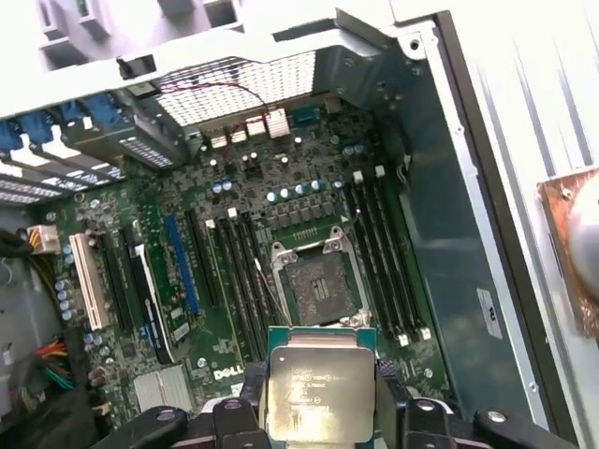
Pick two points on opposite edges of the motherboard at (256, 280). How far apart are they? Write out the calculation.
Physical span ≈ 31.7 cm
Edge pixels: (65, 325), (410, 245)
Span in the image = sqrt((410 - 65)^2 + (325 - 245)^2) = 354 px
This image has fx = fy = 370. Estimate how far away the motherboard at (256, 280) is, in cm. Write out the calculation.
Depth = focal length * physical span / span in the image = 370 * 31.7 / 354 = 33.1 cm
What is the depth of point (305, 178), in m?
0.341
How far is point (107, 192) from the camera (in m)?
0.341
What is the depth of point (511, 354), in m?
0.206
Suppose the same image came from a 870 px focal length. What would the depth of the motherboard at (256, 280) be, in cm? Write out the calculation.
Depth = focal length * physical span / span in the image = 870 * 31.7 / 354 = 77.9 cm
